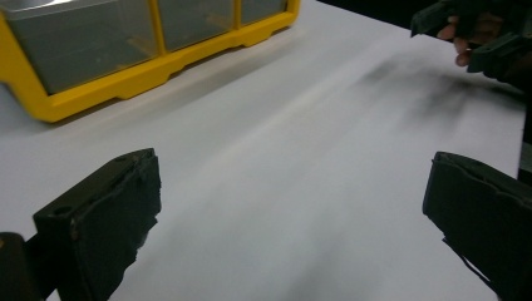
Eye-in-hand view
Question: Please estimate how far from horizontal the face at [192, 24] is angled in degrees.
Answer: 89°

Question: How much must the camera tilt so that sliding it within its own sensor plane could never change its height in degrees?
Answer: 45°

